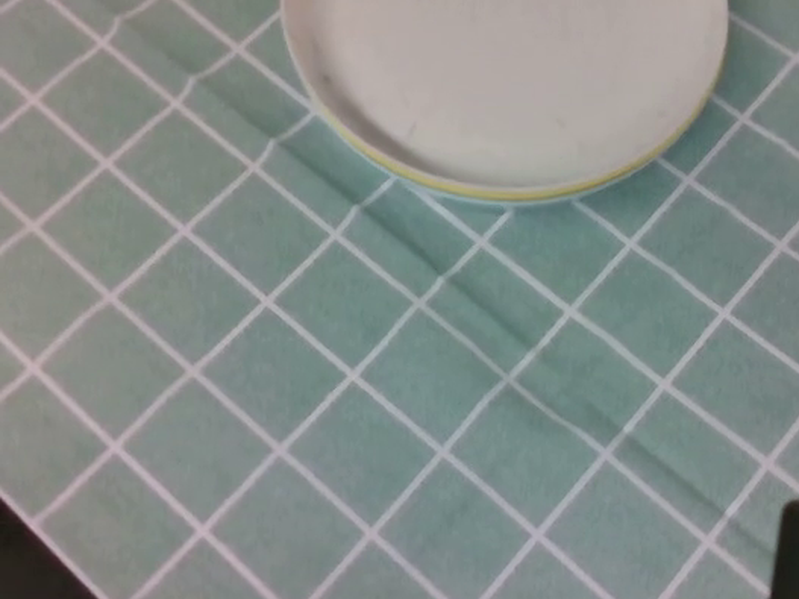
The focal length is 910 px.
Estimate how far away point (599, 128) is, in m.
0.41
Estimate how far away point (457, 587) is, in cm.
34.0
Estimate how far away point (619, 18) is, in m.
0.43
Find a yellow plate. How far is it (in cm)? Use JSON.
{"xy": [516, 188], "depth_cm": 37.9}
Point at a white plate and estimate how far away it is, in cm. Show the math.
Location: (508, 50)
Edges: (296, 68), (720, 68)
Apparent size = 720 − 296 = 424 px
Physical size ≈ 18.7 cm
Depth = focal length × physical size / apparent size = 910 × 18.7 / 424 = 40.1 cm
